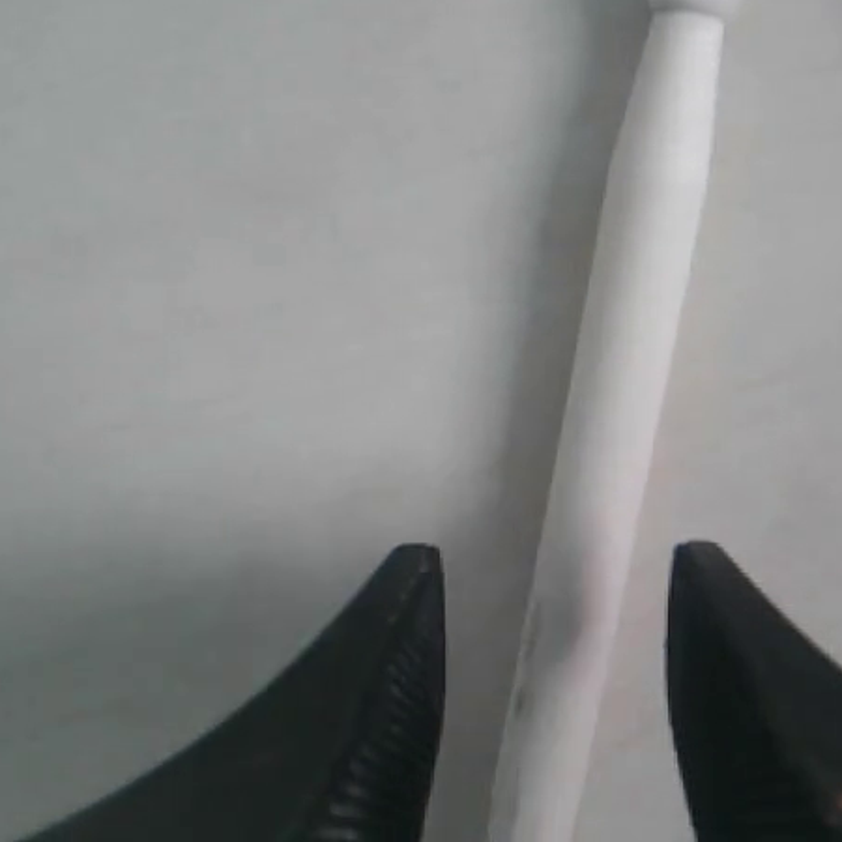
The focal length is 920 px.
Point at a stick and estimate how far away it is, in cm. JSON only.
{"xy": [635, 354], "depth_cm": 13.8}
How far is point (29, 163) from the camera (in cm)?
15.8
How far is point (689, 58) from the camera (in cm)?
13.2
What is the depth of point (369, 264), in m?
0.151
